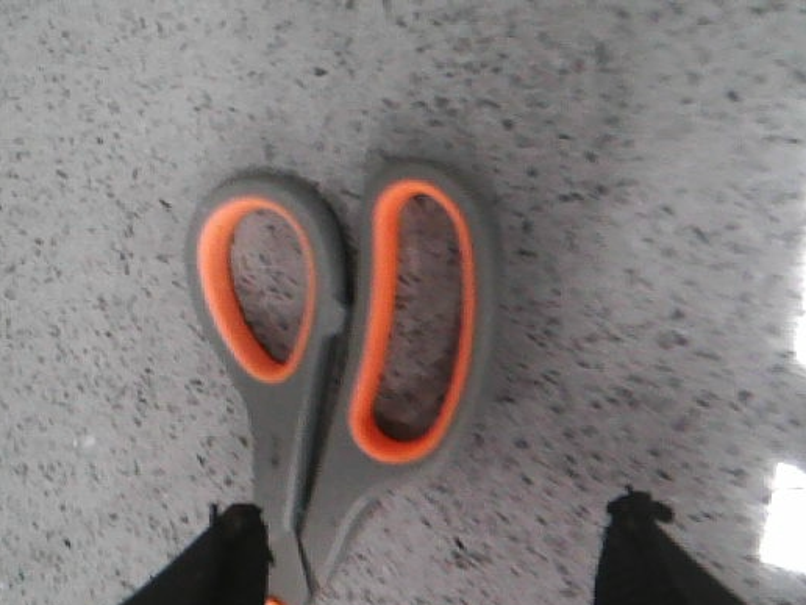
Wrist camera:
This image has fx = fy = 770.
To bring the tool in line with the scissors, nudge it left.
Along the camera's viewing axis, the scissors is 19 centimetres out.
